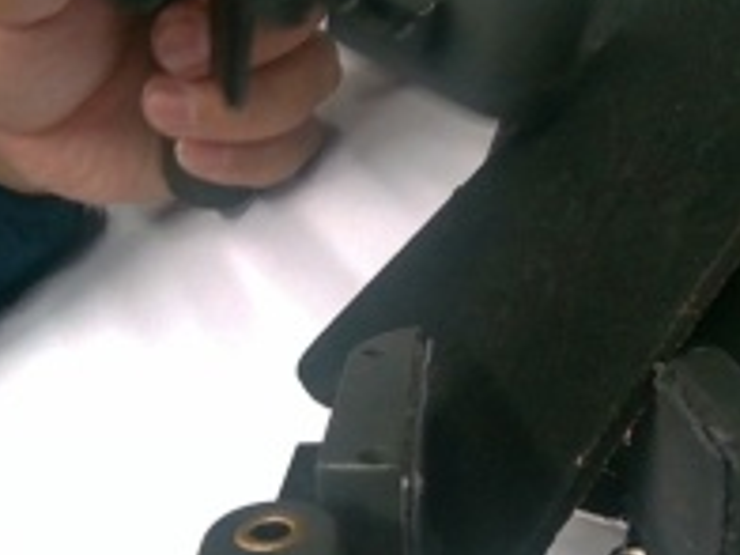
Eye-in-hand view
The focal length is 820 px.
> Quick one: depth of the flat black strut seen at (643,213)? Tell me briefly.
9.9 centimetres from the camera.
> Which would the camera see as farther away: point (32,100) or point (239,541)? Tell me briefly.
Point (32,100) is the more distant one.
> Find the distance between point (530,315) and the flat black strut seen at (643,213). Tell me briefly.
Roughly 1.9 centimetres in a straight line.
